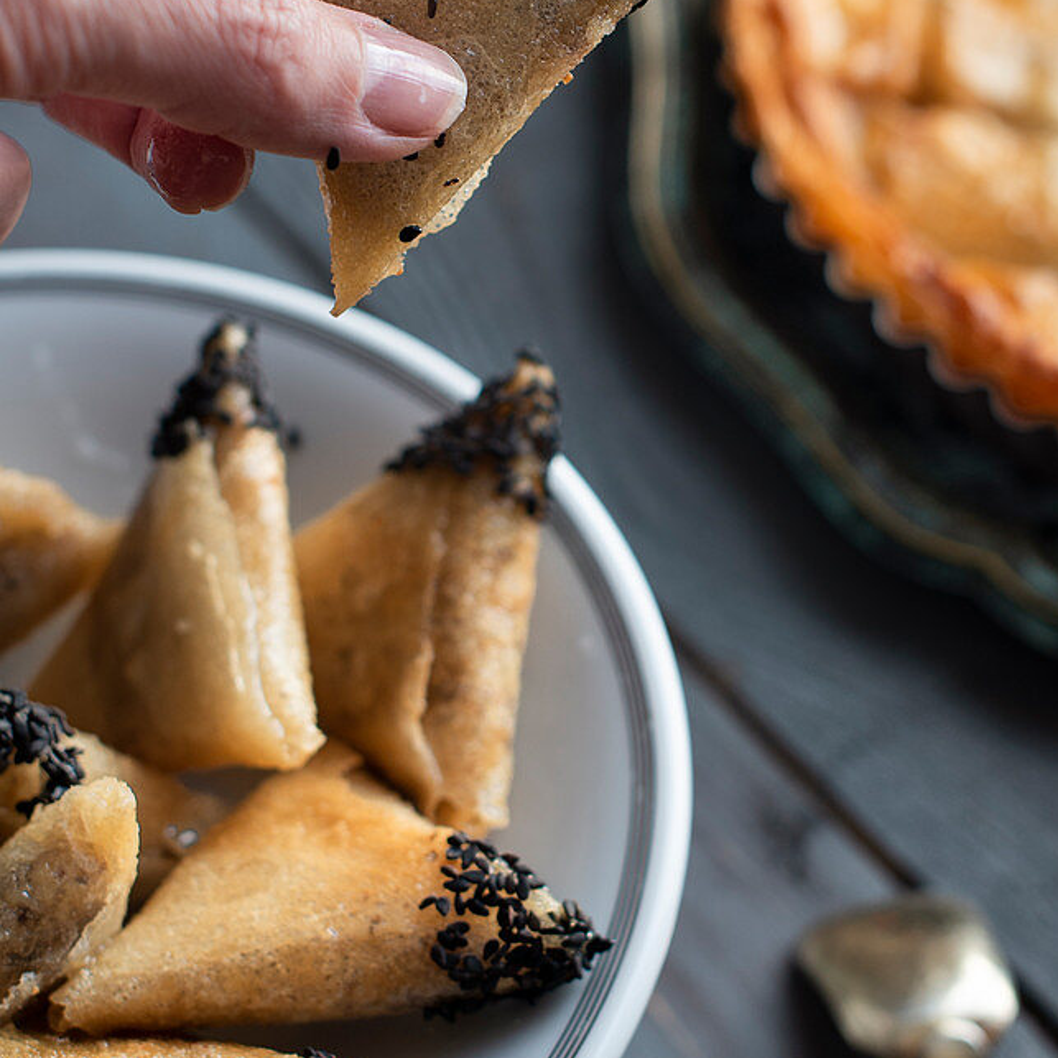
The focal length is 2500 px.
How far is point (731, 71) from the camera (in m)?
0.53
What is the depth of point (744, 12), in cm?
53.4
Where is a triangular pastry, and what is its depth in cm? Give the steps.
Location: (329, 917)
Edges: (53, 997), (575, 905)
Span in the image = √((575 - 53)² + (997 - 905)²) = 530 px
Actual span ≈ 7.2 cm
Distance from the camera = focal length · actual span / span in the image = 2500 · 7.2 / 530 = 34.0 cm
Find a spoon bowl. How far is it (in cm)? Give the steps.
Location: (917, 989)
Edges: (828, 920), (993, 1048)
Span in the image = √((993 - 828)² + (1048 - 920)²) = 209 px
Actual span ≈ 3.5 cm
Distance from the camera = focal length · actual span / span in the image = 2500 · 3.5 / 209 = 41.9 cm
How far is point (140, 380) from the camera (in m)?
0.40
